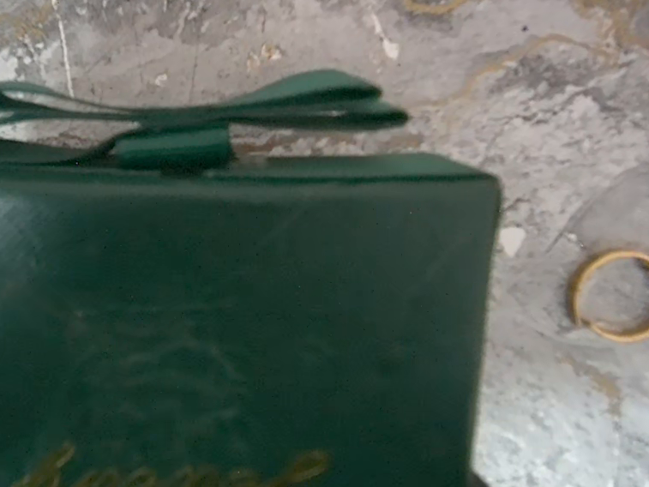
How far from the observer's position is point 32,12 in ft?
0.376

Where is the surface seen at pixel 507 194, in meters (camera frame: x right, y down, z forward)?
(0.038, -0.011, 0.140)

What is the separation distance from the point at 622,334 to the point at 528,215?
1.26 inches

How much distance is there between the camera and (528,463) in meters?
0.155

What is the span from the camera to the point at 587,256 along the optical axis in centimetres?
14.6

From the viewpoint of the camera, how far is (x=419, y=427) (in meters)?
0.078

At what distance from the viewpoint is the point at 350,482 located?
77 millimetres

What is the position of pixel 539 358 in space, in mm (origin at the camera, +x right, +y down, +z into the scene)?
(45, 23, 150)

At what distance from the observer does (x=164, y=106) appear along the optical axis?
0.124m

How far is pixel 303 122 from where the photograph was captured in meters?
0.126

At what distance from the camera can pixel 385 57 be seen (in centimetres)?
12.9

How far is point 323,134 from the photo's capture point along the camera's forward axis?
0.132 meters

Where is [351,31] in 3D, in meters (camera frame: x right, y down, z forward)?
(0.005, -0.044, 0.127)
